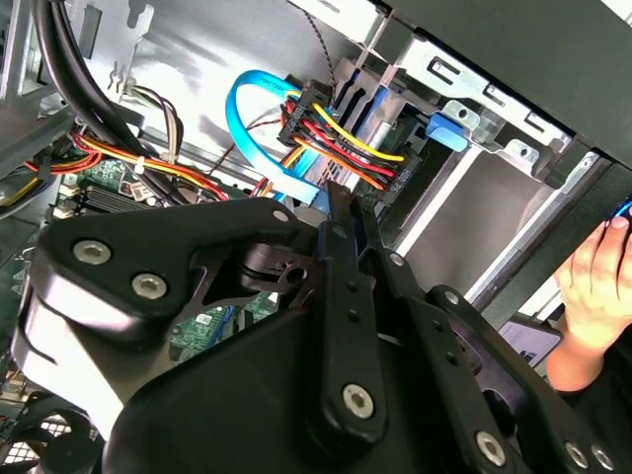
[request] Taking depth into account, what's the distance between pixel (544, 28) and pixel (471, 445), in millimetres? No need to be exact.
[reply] 132 millimetres
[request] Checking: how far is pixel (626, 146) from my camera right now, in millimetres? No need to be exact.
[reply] 154 millimetres
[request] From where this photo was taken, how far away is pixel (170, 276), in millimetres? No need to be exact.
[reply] 74 millimetres
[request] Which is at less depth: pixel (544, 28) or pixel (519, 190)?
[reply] Pixel (544, 28)
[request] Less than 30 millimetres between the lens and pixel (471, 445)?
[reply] No
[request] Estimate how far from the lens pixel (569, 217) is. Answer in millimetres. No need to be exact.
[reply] 169 millimetres
